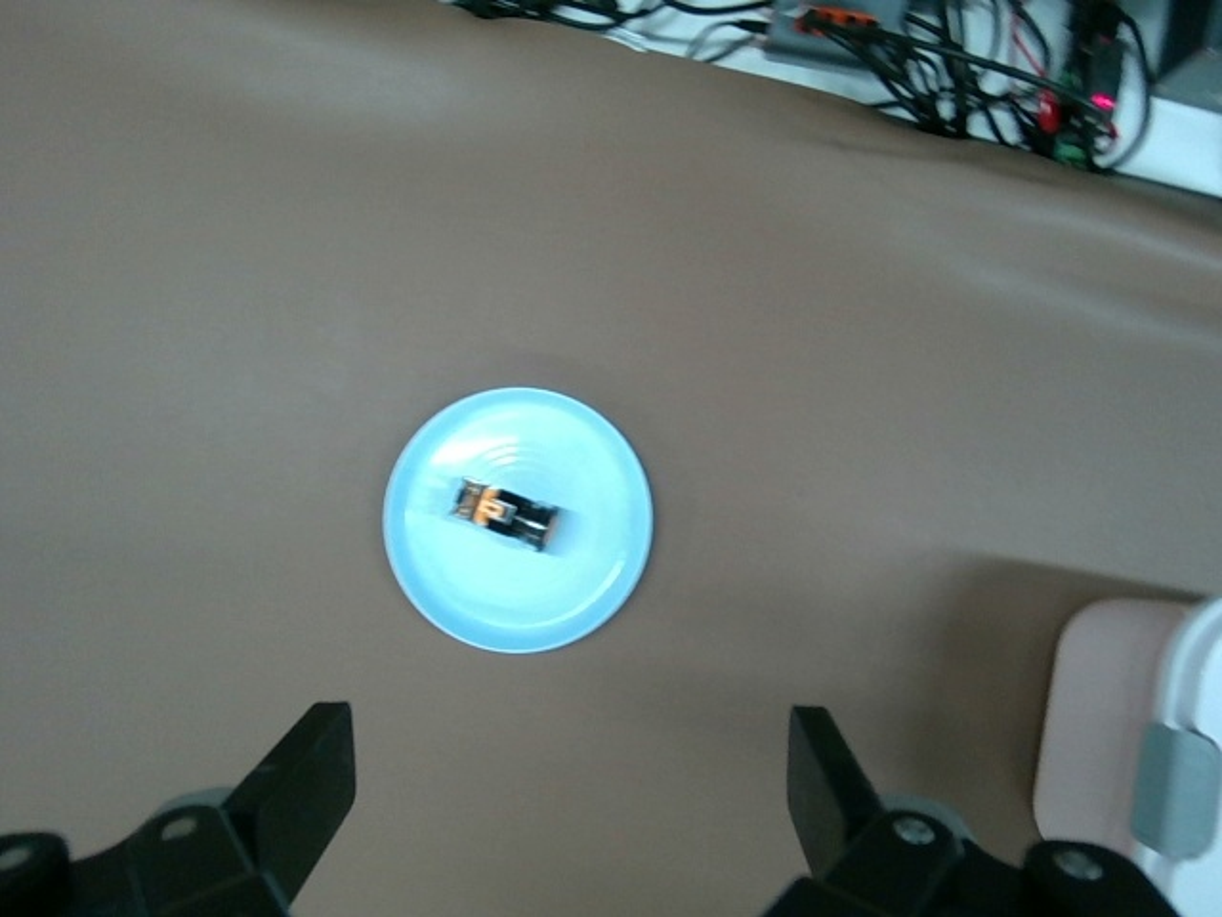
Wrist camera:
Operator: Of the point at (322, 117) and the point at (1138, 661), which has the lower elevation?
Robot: the point at (322, 117)
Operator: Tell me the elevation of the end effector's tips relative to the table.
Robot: 37.5 centimeters
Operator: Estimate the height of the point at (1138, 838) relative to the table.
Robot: 14.4 centimeters
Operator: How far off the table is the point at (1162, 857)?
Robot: 15.1 centimeters
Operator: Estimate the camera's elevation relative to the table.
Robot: 54.2 centimeters
